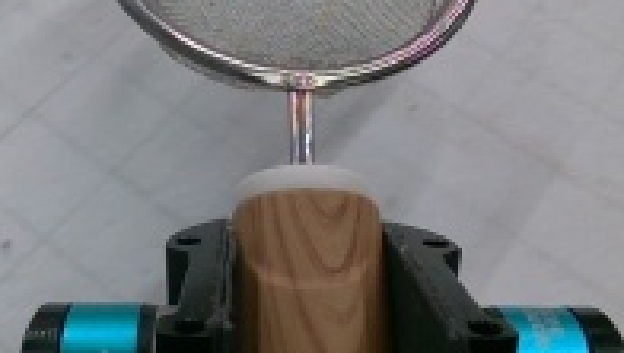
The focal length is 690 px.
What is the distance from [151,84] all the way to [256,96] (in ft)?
0.076

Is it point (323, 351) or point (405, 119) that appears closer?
point (323, 351)

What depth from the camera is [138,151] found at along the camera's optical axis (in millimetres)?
141

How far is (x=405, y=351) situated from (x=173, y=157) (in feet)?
0.255

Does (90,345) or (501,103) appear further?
(501,103)

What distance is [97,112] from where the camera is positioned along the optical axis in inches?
5.68

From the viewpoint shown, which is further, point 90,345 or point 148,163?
point 148,163

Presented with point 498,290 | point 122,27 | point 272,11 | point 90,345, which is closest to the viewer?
point 90,345

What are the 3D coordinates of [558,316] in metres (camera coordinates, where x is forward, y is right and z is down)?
(0.078, 0.027, 0.015)

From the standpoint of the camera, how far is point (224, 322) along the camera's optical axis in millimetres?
67

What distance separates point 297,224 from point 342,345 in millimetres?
15

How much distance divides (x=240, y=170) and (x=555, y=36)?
0.275ft

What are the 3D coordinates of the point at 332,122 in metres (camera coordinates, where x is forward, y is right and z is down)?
(0.151, 0.004, -0.011)

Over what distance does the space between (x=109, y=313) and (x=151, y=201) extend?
0.204 feet

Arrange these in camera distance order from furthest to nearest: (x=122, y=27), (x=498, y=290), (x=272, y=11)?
(x=122, y=27)
(x=498, y=290)
(x=272, y=11)

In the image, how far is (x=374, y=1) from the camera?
0.112 m

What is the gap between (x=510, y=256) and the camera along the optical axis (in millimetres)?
139

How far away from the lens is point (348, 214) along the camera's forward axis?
8.5 cm

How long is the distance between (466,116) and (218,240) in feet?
0.282

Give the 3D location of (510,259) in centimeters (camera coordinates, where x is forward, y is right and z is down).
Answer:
(13.9, 3.8, 1.6)

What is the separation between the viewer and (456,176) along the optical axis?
0.484 feet

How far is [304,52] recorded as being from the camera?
0.352 ft

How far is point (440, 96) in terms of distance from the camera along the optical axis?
0.158 m
